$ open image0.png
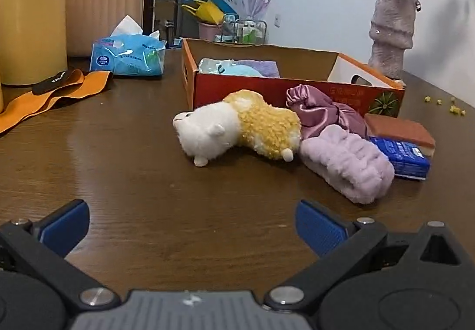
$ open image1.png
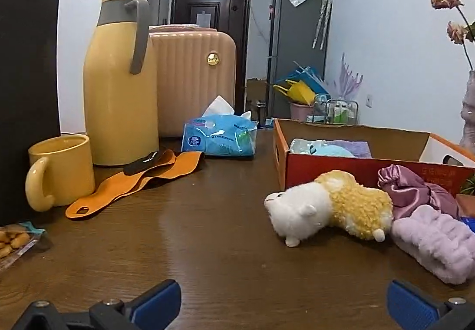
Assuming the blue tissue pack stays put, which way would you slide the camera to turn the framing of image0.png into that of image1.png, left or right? Left
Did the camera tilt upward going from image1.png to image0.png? No
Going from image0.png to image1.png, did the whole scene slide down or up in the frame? Down
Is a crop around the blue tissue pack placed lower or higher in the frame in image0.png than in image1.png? Higher
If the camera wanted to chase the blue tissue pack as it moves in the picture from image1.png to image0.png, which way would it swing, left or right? Left
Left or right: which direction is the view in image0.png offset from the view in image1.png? Right
